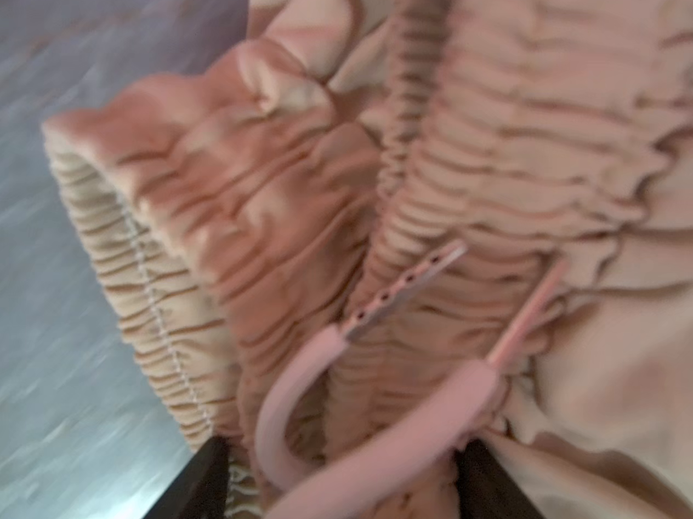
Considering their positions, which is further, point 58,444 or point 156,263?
point 58,444

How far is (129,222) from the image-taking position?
6.9 cm

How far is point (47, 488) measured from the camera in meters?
0.096

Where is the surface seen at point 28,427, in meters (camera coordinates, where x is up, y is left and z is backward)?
(-0.041, 0.083, -0.094)

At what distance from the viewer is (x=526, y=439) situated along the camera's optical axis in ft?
0.259

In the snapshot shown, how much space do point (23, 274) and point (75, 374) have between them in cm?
2.7

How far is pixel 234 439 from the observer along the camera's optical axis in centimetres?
8.1

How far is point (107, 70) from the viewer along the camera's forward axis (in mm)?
88

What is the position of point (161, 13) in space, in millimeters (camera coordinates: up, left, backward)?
(57, 46, -89)

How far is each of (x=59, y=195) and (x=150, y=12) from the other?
0.048m

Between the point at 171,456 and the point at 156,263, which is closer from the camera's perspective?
the point at 156,263

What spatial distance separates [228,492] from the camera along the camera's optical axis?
8.7 cm

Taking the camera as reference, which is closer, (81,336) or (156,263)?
(156,263)

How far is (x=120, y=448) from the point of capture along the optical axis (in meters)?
0.098

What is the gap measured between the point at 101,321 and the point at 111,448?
0.032m

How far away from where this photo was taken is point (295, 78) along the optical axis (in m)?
0.072

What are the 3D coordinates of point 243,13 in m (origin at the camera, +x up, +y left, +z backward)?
(0.058, 0.026, -0.091)

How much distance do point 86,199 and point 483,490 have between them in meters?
0.093

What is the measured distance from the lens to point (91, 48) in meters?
0.087

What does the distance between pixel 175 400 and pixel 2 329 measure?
51mm
